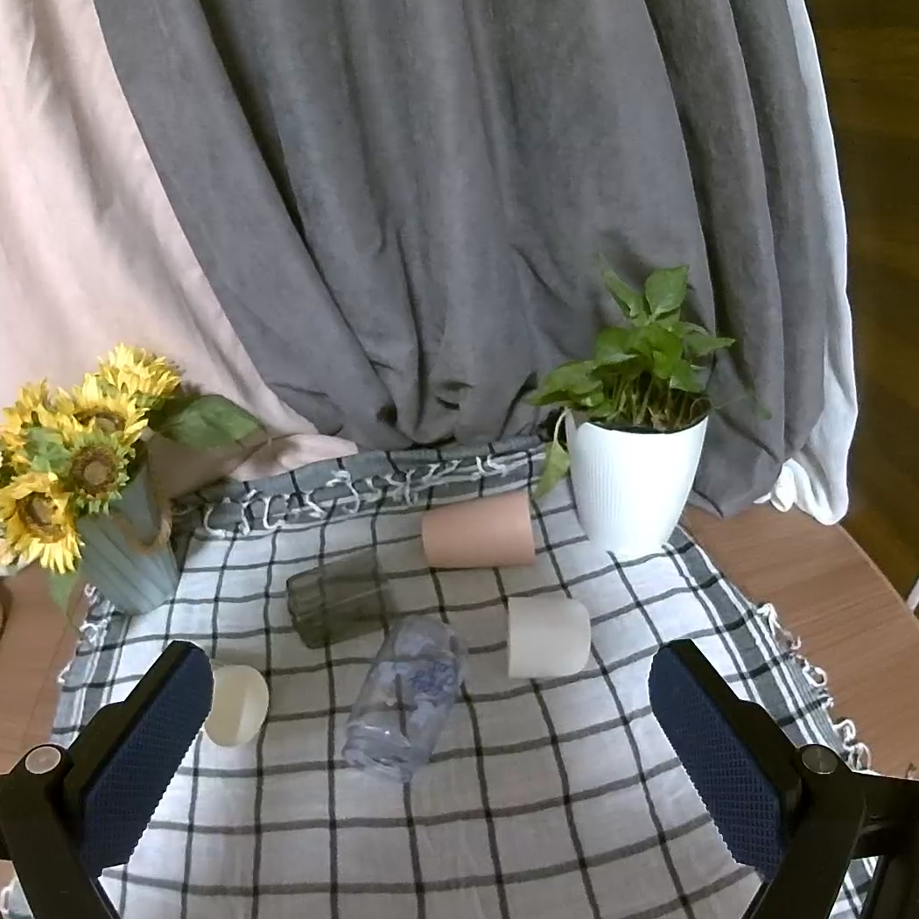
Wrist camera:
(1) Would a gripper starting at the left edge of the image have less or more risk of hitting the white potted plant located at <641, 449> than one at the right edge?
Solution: less
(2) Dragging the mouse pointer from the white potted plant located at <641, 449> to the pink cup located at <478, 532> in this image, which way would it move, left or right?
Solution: left
